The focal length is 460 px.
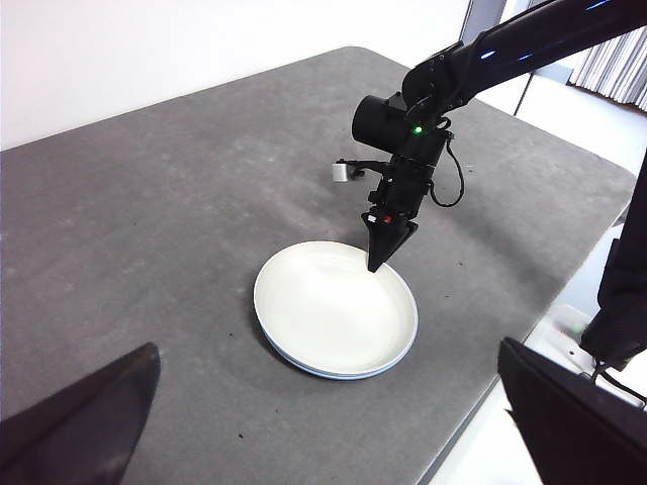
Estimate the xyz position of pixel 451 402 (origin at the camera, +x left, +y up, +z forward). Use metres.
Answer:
(-0.136, -0.181, 0.521)

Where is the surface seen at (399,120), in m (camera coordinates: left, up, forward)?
(-0.084, 0.150, 0.561)

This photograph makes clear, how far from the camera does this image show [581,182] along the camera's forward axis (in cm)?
89.1

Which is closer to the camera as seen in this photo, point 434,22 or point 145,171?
point 145,171

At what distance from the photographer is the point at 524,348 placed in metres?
0.114

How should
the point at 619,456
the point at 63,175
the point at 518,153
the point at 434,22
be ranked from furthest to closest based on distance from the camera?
the point at 434,22
the point at 518,153
the point at 63,175
the point at 619,456

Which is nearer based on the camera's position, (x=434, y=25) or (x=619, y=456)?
(x=619, y=456)

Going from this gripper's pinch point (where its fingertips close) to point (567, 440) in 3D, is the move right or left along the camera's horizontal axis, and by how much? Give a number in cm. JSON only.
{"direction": "right", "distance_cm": 4.6}

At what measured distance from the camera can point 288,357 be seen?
524 mm

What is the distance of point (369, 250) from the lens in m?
0.621

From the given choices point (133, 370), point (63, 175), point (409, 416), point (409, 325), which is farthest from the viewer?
point (63, 175)

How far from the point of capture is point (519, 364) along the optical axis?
0.109 metres

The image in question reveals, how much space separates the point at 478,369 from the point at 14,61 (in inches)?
31.33

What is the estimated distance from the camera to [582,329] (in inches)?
24.31

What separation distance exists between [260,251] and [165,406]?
0.251 metres

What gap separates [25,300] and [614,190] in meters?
0.980

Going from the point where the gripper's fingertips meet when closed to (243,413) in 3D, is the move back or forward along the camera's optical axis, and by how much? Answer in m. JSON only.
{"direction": "forward", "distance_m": 0.357}

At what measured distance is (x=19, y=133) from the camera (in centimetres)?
75.9

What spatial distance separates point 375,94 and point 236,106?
32.5 cm

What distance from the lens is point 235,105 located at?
3.103ft

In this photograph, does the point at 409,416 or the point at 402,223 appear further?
the point at 402,223

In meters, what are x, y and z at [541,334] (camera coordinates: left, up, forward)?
(-0.276, -0.121, 0.606)

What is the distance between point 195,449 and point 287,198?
0.414m

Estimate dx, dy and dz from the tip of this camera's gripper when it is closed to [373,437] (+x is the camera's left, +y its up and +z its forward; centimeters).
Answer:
(-4.3, -17.3, 35.8)

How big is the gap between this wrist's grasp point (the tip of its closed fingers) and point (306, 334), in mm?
437

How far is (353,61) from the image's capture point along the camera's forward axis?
3.866 feet

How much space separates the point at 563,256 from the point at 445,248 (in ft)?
0.628
